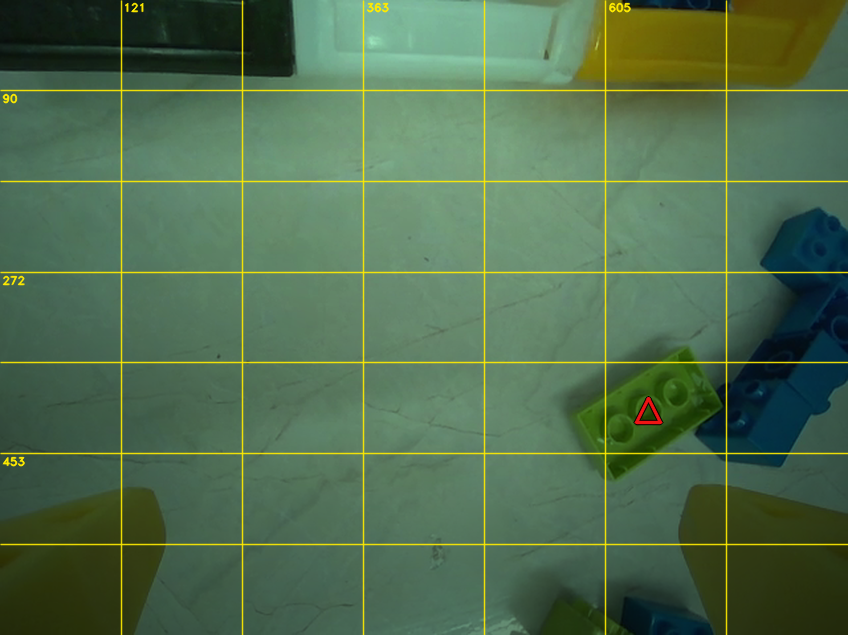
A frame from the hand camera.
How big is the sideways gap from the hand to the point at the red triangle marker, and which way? 10.1 cm to the right
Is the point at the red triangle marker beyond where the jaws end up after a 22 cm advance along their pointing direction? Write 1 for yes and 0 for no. 0
